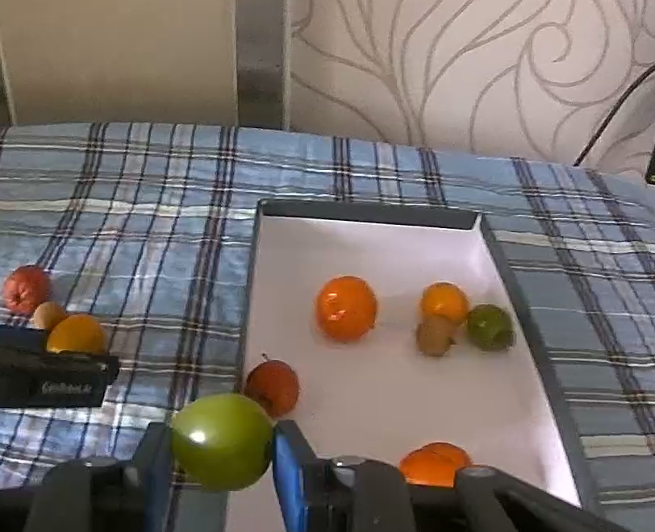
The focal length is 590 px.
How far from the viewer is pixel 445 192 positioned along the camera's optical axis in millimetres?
547

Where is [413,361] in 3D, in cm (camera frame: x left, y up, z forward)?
(-5.4, -5.9, 36.9)

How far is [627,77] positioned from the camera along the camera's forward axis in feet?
2.198

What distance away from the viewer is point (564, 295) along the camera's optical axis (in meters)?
0.442

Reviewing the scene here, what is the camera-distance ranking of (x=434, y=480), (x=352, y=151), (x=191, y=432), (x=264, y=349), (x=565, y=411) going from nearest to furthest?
(x=191, y=432) < (x=434, y=480) < (x=565, y=411) < (x=264, y=349) < (x=352, y=151)

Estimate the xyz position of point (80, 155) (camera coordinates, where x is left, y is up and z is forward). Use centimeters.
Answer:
(23.0, 10.8, 52.6)

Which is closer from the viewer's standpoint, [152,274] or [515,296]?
[515,296]

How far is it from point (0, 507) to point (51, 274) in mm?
377

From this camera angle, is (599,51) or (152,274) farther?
(599,51)

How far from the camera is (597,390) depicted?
36.5 cm

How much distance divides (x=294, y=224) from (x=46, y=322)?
19.2 centimetres

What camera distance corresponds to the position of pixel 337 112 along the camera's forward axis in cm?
71.6

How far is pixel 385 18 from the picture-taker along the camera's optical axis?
0.646m

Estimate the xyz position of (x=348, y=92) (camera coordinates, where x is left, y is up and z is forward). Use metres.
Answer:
(-0.030, 0.208, 0.701)

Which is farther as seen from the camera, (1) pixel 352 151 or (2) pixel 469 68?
(2) pixel 469 68

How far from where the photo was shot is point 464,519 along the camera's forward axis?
8.3 centimetres

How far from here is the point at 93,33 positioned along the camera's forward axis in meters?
0.600

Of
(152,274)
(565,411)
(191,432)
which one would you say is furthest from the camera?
(152,274)

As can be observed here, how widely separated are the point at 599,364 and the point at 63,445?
34.9 cm

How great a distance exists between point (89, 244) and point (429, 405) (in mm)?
288

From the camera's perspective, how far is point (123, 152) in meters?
0.533

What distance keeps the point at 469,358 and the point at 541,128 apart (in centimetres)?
45.5

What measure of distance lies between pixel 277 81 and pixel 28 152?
27.4 centimetres
